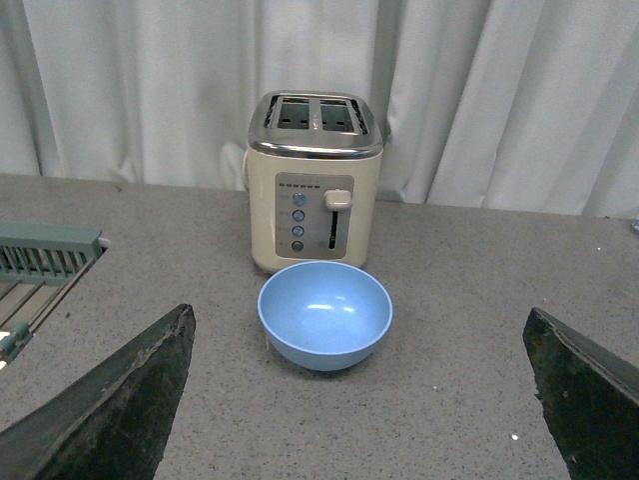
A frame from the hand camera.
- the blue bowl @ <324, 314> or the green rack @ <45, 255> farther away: The green rack
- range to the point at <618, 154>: 26.3 inches
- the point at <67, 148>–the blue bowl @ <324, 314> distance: 22.0 inches
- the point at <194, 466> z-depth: 12.3 inches
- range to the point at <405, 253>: 23.1 inches
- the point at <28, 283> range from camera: 21.3 inches
